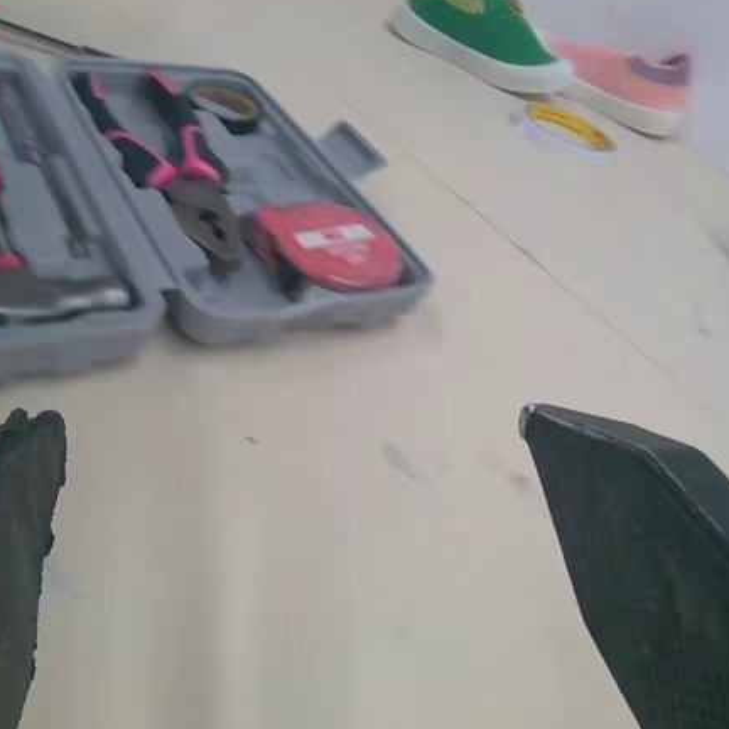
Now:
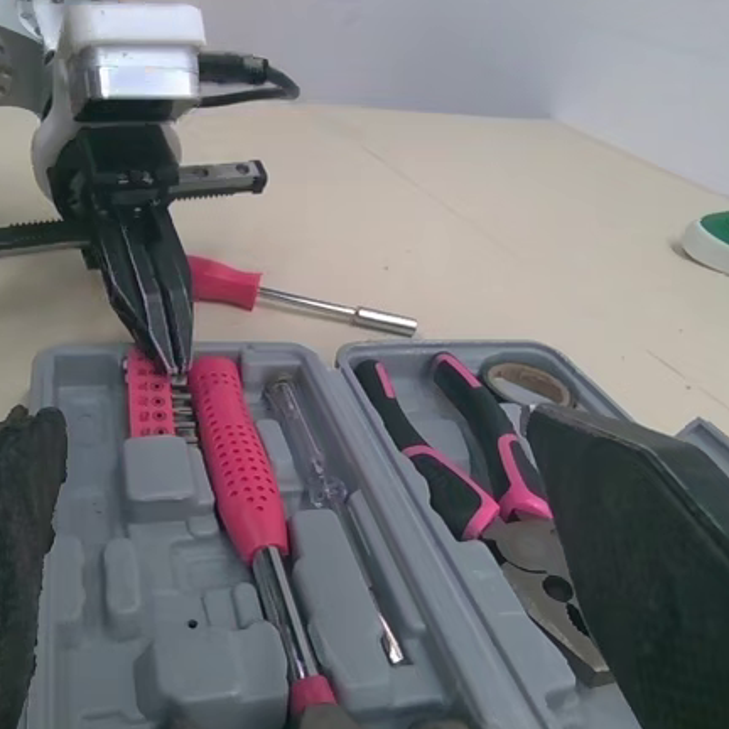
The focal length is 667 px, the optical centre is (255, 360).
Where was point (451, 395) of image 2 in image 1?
[157, 105]
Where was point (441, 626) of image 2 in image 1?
[113, 235]
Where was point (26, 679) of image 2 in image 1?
on the gripper
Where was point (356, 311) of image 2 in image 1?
[82, 40]
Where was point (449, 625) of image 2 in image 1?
[119, 230]
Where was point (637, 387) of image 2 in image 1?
[320, 118]
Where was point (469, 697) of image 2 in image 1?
[127, 268]
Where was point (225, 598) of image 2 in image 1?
out of view
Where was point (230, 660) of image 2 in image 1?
out of view
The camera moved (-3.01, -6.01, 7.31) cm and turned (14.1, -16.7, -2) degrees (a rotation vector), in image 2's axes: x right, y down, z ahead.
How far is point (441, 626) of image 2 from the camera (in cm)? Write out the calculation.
In image 1: (113, 235)
Lens distortion: small
Corrected for the turn = (113, 235) rotated by (-14.1, 16.7, 2) degrees = (313, 401)
Shift in y = 401 - 626 = -225 px
Pixels from centre = 401 - 360 = 41 px
Depth = (focal length * move down - pixels from centre * move ahead) / shift = (667 * (-6.01) - 41 * 7.31) / (-225) = (-4008.67 - 299.71) / (-225) = -4308.38 / (-225) = 19.1 cm
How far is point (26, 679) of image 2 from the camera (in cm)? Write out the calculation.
In image 1: it moves with the camera, so can't triangulate
Estimated depth ≈ 7.8 cm
